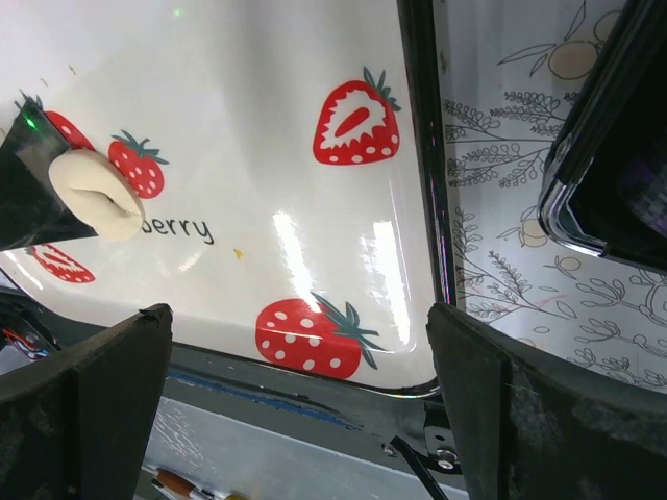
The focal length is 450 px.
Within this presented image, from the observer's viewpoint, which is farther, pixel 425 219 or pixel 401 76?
pixel 425 219

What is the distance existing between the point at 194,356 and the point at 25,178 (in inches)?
7.34

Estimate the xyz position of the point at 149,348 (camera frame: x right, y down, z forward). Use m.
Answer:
(-0.052, 0.028, 0.123)

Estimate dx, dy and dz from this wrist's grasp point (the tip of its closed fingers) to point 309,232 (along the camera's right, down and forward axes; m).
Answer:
(0.000, -0.028, 0.058)

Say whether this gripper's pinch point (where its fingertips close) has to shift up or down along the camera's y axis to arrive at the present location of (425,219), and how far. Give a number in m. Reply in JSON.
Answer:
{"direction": "up", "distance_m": 0.032}

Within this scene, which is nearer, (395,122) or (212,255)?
(395,122)

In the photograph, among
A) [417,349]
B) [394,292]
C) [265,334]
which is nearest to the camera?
[394,292]

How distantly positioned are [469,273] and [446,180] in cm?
4.7

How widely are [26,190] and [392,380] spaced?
23.9cm

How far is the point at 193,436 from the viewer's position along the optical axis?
53.7 centimetres

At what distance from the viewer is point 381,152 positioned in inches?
6.45

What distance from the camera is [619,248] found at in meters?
0.113

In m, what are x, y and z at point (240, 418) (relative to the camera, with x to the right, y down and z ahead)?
(-0.088, 0.159, 0.417)

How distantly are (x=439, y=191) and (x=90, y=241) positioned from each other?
23.3 centimetres

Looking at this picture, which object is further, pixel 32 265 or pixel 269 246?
pixel 32 265

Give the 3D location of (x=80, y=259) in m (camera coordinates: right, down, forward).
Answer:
(-0.181, 0.007, 0.310)

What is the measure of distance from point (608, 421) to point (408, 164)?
0.114 meters

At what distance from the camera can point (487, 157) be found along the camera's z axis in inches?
6.05

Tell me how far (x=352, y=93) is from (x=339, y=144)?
21 mm

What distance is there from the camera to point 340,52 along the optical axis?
144 millimetres

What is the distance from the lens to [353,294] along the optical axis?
0.742 feet

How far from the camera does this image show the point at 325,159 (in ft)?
0.572

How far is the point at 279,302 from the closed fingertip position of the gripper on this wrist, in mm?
108

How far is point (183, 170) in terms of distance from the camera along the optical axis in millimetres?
207

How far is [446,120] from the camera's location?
14.9 cm

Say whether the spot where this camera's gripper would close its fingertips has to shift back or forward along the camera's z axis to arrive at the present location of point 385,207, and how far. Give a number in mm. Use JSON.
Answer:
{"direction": "forward", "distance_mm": 32}

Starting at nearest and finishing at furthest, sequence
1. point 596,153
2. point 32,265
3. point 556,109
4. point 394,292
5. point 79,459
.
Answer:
point 79,459
point 596,153
point 556,109
point 394,292
point 32,265
